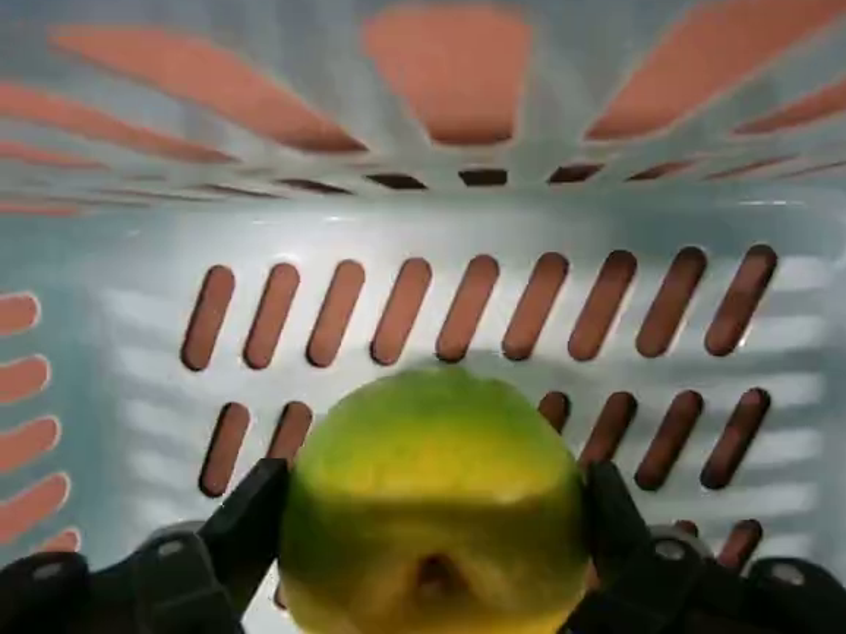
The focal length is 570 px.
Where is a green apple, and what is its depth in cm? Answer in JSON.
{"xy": [432, 445], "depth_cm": 12.6}
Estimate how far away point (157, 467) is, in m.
0.199
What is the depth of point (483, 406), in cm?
13.7
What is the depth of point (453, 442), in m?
0.127
